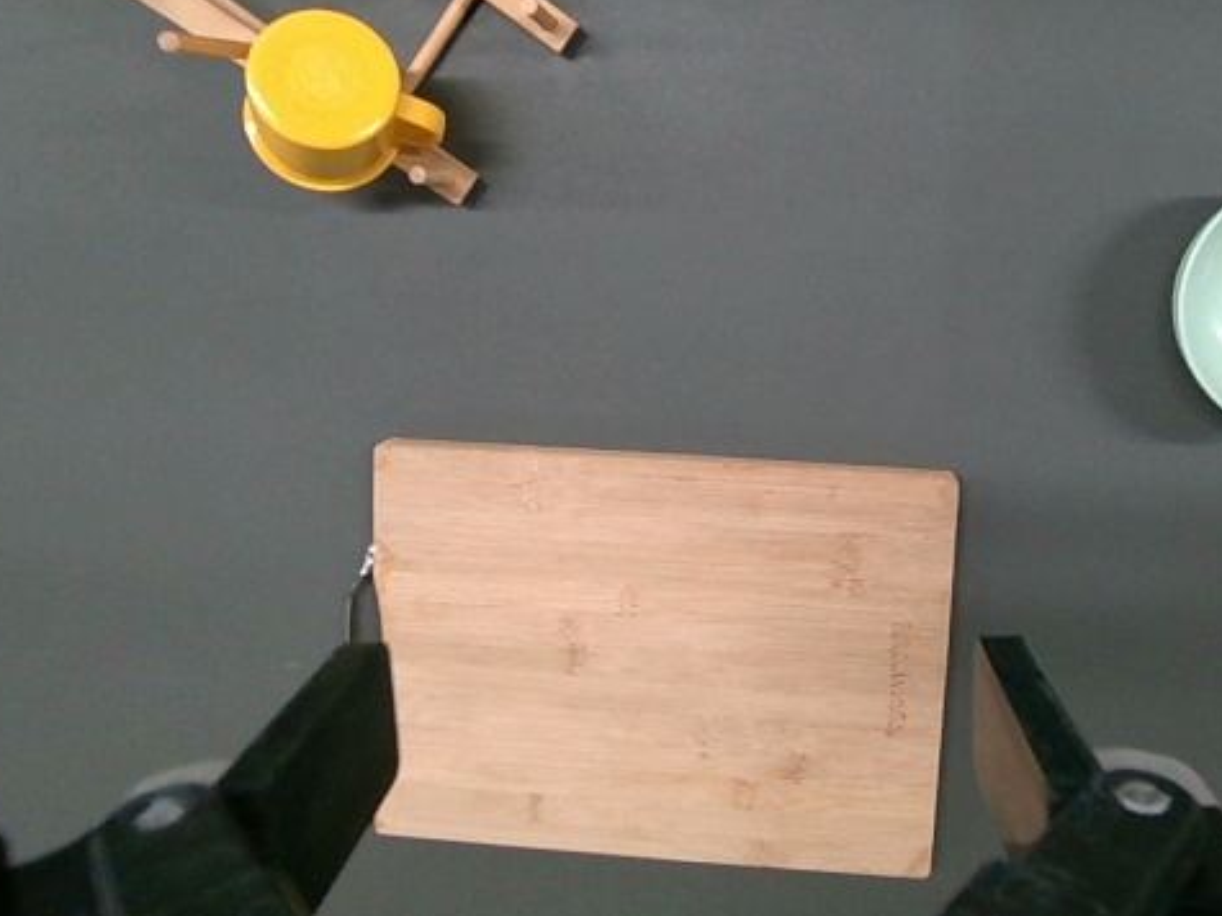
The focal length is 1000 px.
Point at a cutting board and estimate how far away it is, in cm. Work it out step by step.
Pixel: (667, 657)
Edge pixels: (388, 640), (945, 675)
Apparent size = √((945 − 388)² + (675 − 640)²) = 558 px
Physical size ≈ 32.0 cm
Depth = focal length × physical size / apparent size = 1000 × 32.0 / 558 = 57.3 cm
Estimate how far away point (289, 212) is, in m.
0.568
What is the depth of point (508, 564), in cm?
56.8
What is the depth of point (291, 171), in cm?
49.7
